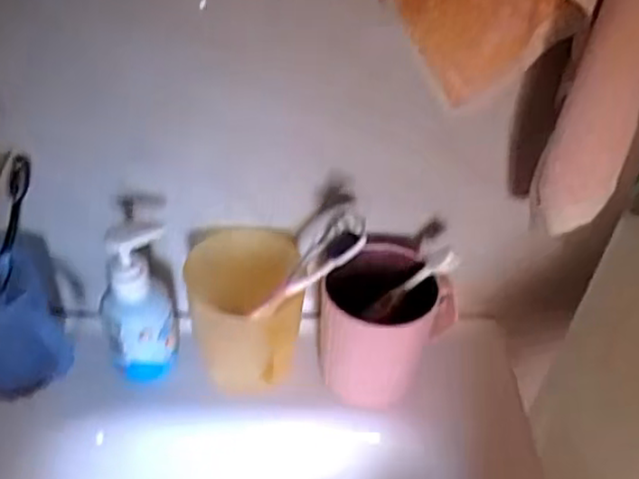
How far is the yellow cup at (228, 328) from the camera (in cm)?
52.3
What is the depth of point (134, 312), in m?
0.498
